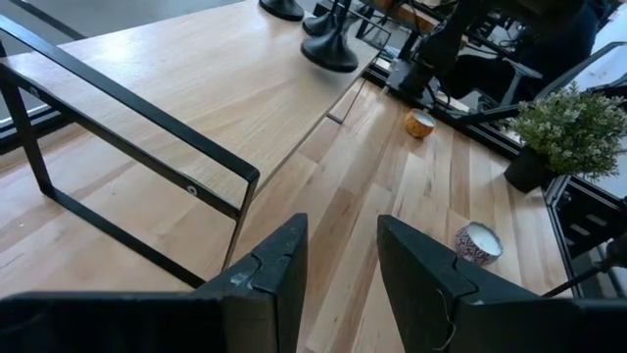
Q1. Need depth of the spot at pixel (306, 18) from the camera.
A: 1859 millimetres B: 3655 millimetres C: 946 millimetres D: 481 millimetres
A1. D

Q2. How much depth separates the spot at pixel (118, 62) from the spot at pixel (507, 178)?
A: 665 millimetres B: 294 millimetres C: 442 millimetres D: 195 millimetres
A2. C

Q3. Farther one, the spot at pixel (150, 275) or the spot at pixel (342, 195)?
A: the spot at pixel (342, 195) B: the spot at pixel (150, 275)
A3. A

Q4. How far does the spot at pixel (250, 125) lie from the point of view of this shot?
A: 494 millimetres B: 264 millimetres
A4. B

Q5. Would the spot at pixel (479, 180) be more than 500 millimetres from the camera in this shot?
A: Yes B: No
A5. A

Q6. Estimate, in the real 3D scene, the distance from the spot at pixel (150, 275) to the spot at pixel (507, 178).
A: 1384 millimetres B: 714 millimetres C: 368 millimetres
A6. B

